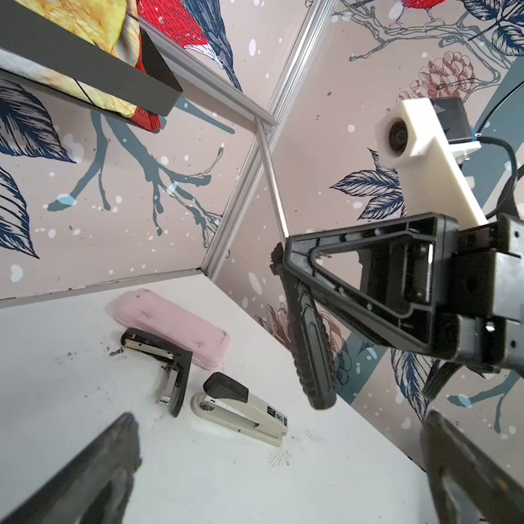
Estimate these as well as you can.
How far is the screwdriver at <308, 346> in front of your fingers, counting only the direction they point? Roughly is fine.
5 cm.

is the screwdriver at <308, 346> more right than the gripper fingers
Yes

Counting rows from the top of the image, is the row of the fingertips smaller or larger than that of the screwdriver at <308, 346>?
Larger.

